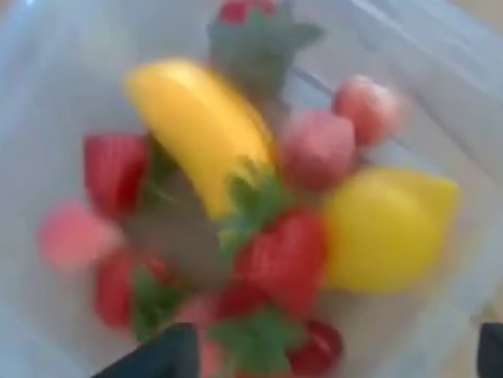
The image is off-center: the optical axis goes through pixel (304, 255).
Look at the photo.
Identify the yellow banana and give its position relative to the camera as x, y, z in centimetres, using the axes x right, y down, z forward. (-3.8, -4.7, 20.6)
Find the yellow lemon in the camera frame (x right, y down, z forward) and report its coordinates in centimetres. (2.9, -0.8, 19.2)
